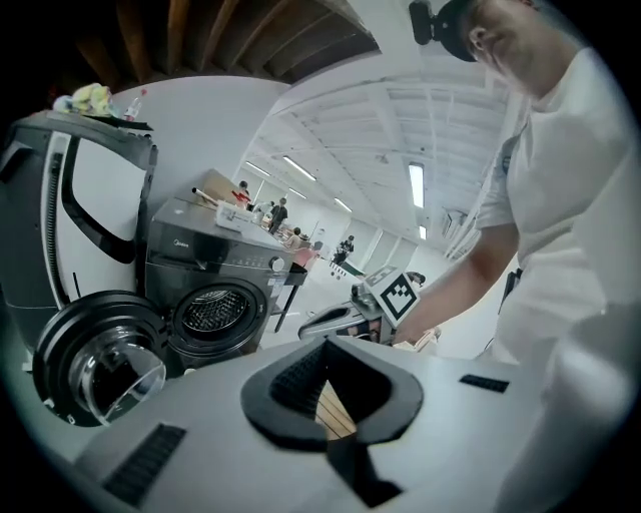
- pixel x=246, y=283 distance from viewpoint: 0.6 m
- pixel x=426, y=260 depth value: 4.5 m
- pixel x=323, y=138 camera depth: 2.4 m
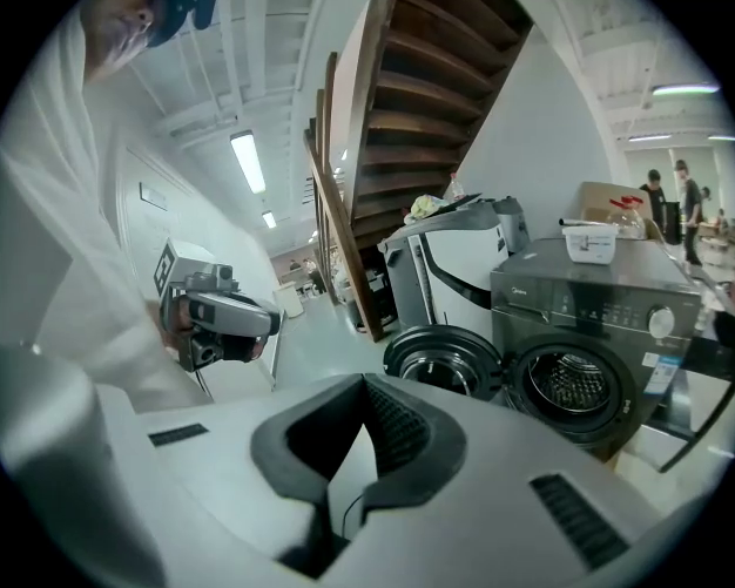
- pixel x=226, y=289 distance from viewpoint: 0.2 m
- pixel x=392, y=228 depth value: 2.0 m
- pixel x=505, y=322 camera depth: 0.5 m
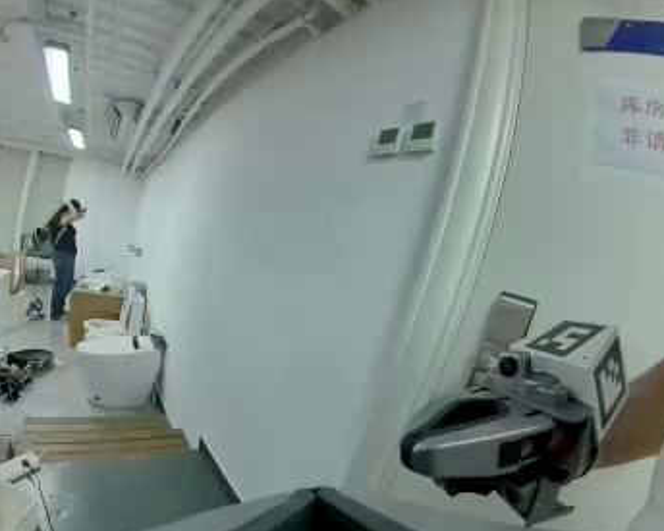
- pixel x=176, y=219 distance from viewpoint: 2.4 m
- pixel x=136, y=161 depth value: 4.2 m
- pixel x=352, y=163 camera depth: 0.9 m
